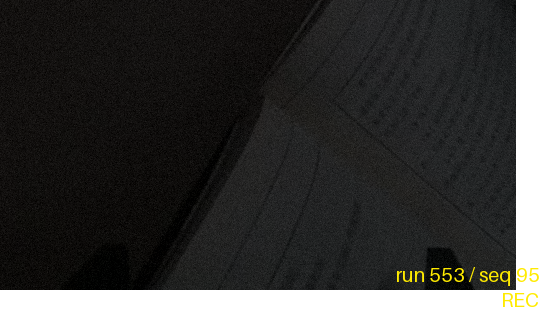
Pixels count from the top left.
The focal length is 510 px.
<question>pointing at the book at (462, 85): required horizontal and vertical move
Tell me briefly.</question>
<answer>Approximately 7.5 centimeters to the right and 4.5 centimeters up.</answer>
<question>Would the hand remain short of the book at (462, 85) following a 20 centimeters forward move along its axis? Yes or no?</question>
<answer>No.</answer>
